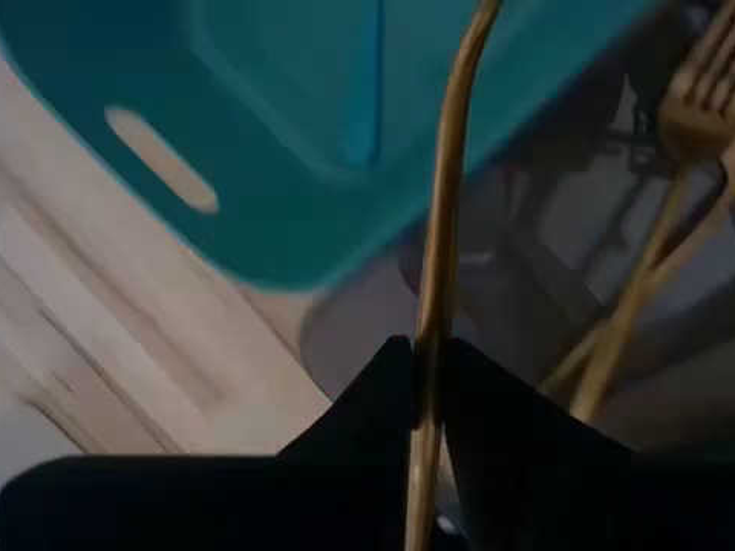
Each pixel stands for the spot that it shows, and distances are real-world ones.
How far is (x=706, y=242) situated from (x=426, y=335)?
154 millimetres

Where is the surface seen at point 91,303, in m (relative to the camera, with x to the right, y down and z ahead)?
(-0.173, 0.018, 0.317)

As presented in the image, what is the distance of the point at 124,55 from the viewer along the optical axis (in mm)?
185

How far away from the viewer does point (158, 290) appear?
294 millimetres

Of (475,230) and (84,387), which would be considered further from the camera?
(84,387)

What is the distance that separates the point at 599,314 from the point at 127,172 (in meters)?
0.196

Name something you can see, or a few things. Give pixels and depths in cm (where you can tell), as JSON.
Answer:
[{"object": "grey tray", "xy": [571, 230], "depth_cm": 20.4}, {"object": "slim gold utensil", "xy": [443, 230]}]

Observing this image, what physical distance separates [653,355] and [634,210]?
0.069 meters

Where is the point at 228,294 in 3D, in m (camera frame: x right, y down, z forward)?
(-0.076, 0.011, 0.278)

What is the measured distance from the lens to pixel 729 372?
206 millimetres

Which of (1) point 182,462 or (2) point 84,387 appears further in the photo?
(2) point 84,387

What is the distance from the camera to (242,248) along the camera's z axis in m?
0.192

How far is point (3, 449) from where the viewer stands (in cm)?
35.3

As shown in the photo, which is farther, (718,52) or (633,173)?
(633,173)

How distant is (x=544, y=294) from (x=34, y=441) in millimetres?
375

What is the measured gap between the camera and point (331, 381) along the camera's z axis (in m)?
0.280

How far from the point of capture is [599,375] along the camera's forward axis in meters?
0.216

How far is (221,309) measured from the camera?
285mm
